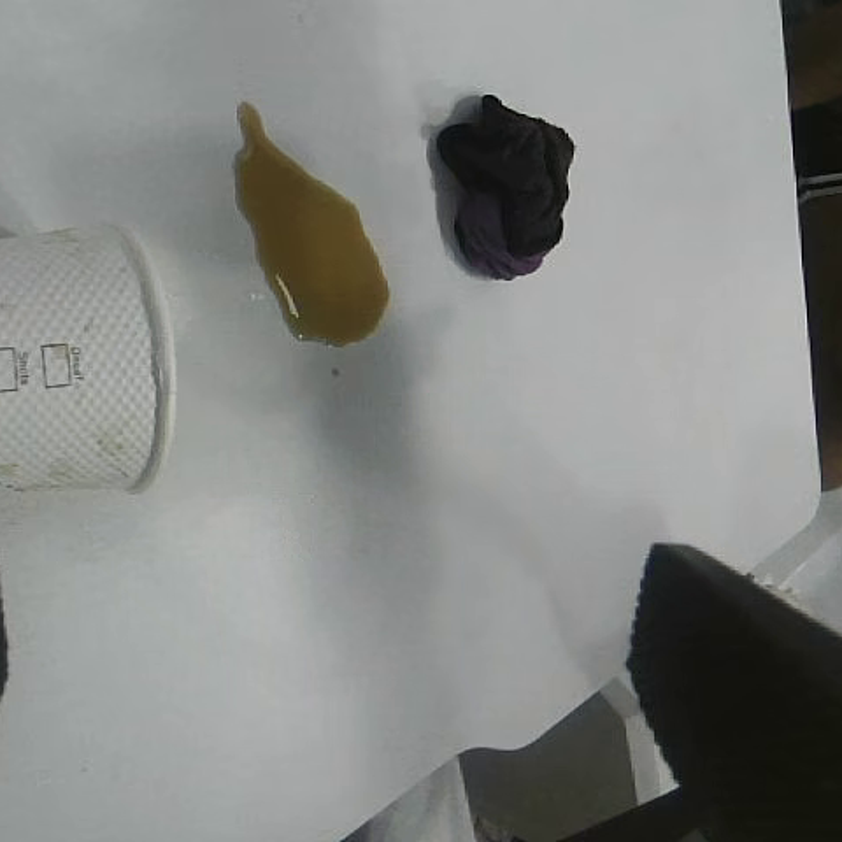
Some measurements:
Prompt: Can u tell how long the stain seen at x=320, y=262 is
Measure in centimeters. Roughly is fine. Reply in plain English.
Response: 11 cm, roughly.

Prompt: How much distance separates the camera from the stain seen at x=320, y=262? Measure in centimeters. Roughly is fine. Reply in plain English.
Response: The stain seen at x=320, y=262 sits about 39 cm away.

